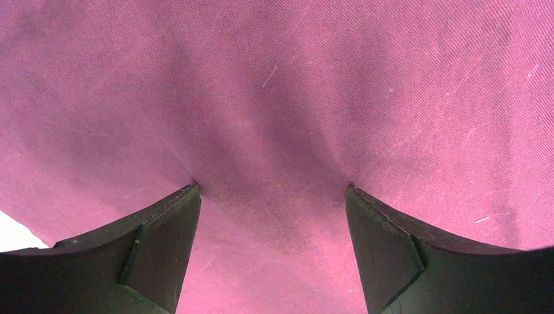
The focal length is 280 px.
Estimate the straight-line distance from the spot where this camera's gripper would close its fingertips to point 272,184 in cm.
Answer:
0.5

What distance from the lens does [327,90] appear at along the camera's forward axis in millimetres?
121

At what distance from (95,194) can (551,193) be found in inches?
9.67

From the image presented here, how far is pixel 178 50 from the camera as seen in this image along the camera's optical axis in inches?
4.59

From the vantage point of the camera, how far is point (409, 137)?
130 millimetres

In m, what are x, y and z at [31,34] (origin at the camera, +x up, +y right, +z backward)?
(0.052, -0.103, -0.118)

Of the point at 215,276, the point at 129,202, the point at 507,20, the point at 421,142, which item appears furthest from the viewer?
the point at 215,276

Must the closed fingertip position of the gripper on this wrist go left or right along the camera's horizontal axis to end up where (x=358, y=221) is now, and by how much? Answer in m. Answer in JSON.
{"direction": "right", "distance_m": 0.039}

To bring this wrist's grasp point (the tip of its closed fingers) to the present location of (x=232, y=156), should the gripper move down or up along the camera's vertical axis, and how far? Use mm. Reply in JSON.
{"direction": "up", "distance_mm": 19}

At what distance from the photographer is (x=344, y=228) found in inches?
6.45

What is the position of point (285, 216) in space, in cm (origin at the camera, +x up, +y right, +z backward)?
(-3.3, 0.5, -16.2)

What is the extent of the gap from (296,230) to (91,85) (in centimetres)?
12.9

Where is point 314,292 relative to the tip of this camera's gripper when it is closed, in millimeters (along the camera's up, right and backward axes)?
(-77, 29, -51)

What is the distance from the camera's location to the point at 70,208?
17.2 cm

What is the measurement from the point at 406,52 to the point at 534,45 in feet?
0.152

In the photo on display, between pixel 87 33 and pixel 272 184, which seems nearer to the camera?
pixel 87 33

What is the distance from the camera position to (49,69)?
12.5cm

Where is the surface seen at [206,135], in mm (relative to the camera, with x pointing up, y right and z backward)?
(12, -34, -137)

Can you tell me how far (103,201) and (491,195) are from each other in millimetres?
215

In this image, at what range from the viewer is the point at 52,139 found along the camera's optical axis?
0.146 m

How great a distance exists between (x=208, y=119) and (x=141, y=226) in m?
0.060

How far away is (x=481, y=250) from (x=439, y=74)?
0.077m

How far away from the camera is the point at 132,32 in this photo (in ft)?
0.375

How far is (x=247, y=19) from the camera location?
0.356ft

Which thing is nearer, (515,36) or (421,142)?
(515,36)

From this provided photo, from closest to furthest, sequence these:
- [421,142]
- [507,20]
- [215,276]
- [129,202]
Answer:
[507,20] < [421,142] < [129,202] < [215,276]
